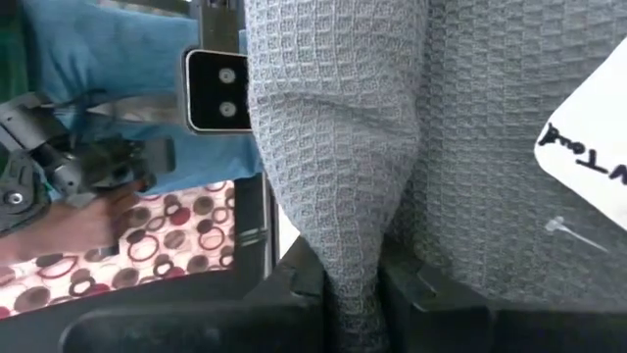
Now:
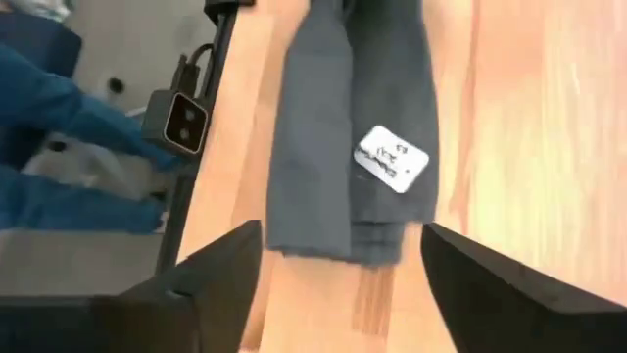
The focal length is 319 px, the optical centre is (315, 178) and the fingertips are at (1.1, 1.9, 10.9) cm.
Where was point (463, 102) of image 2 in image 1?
out of view
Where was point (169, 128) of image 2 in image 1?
[198, 110]
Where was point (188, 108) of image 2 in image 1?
[224, 64]
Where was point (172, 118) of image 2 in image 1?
[197, 90]
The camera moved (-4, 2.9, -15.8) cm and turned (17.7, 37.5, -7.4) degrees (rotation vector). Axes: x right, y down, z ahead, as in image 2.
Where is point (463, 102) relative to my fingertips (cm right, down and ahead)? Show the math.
Match in image 1: out of view, so can't triangulate
Estimated depth ~ 24.7 cm
Right of the camera = (x - centre x) * depth / focal length = (463 - 315) * 24.7 / 319 = 11.5 cm
Down from the camera = (y - centre y) * depth / focal length = (102 - 178) * 24.7 / 319 = -5.9 cm
From the fingertips = (right, down, depth) - fingertips = (11.5, -5.9, 24.7) - (1.1, 1.9, 10.9) = (10.4, -7.8, 13.8) cm
Between the fingers? no
